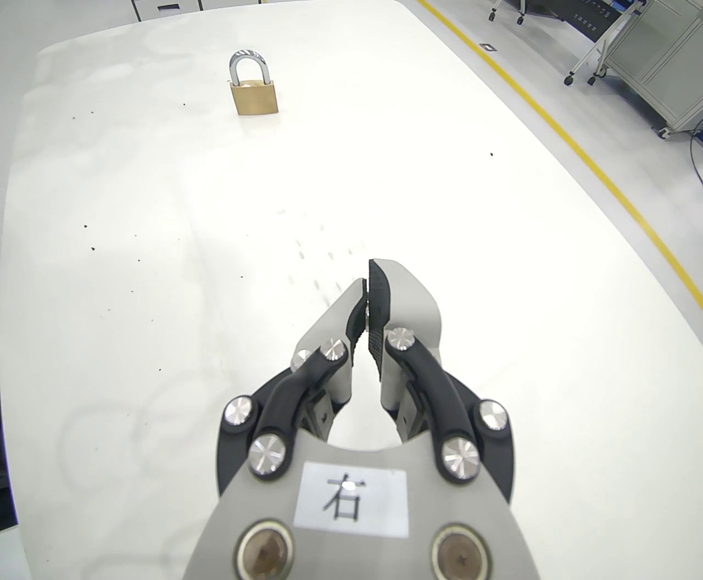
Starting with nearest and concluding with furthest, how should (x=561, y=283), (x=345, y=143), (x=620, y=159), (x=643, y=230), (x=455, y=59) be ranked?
1. (x=561, y=283)
2. (x=345, y=143)
3. (x=455, y=59)
4. (x=643, y=230)
5. (x=620, y=159)

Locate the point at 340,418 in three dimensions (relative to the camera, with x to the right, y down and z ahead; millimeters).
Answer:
(-8, 91, 172)

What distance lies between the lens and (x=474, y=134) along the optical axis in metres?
0.301

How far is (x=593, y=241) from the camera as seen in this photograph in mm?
254

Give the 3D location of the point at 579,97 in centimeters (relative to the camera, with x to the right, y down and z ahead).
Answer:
(180.4, -146.0, 194.3)

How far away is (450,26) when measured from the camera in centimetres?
215.7

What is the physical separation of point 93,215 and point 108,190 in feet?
0.093

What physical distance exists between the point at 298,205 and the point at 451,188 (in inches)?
5.95

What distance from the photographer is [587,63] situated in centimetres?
222.5

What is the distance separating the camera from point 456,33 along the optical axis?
2.113 m

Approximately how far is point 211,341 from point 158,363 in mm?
38

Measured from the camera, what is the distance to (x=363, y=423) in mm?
173

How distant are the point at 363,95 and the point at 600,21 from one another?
10.866 feet

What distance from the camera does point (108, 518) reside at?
0.462ft

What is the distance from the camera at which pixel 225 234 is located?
22.0 centimetres

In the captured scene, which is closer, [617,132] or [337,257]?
[337,257]

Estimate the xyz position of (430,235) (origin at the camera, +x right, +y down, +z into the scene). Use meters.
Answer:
(0.070, -0.040, 0.235)

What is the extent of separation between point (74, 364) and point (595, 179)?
2.333m

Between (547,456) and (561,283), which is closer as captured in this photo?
(547,456)

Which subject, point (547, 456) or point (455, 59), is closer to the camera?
point (547, 456)

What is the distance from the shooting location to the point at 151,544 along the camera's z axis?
0.138 metres

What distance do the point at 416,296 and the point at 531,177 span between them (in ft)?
0.904

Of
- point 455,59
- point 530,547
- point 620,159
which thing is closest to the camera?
point 530,547
